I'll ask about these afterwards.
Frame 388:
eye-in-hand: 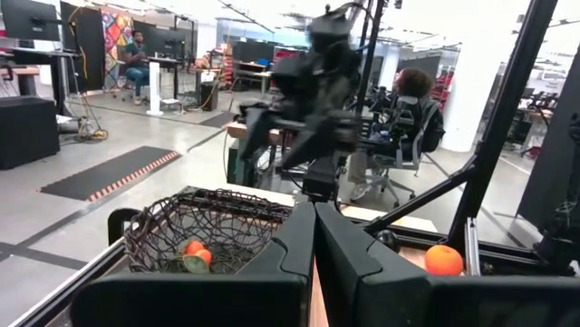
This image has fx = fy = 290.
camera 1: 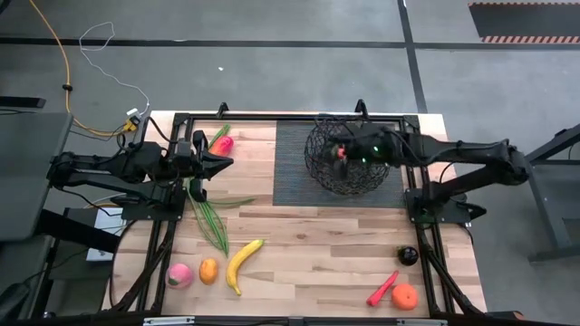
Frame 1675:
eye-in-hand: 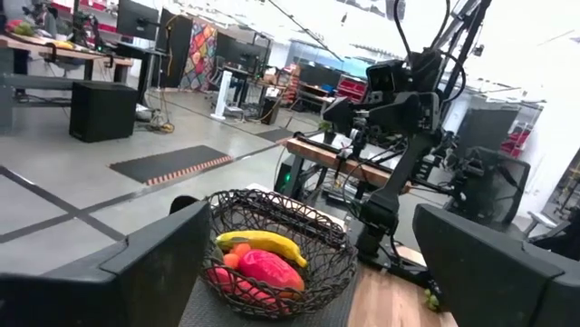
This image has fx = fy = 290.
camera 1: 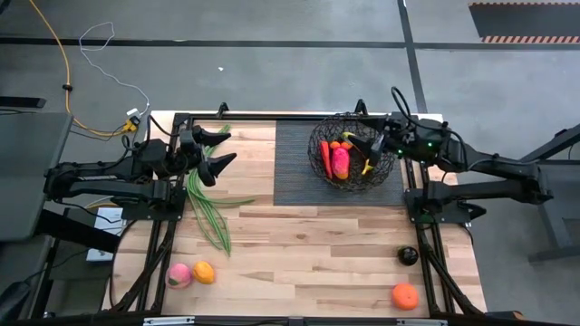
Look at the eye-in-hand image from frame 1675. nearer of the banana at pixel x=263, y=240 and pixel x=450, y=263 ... pixel x=450, y=263
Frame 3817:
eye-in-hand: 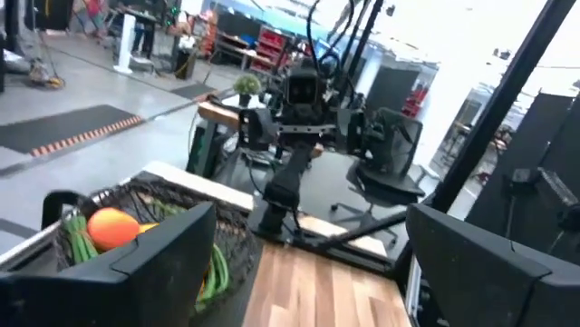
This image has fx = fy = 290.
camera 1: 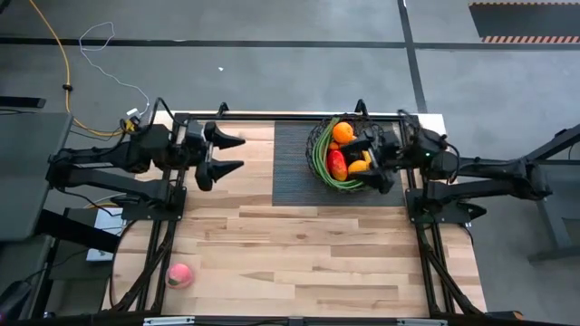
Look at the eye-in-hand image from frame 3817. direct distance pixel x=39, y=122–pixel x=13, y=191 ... 1.13 m
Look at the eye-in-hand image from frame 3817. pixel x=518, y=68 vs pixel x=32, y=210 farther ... pixel x=32, y=210
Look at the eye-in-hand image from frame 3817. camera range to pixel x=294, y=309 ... 0.58 m
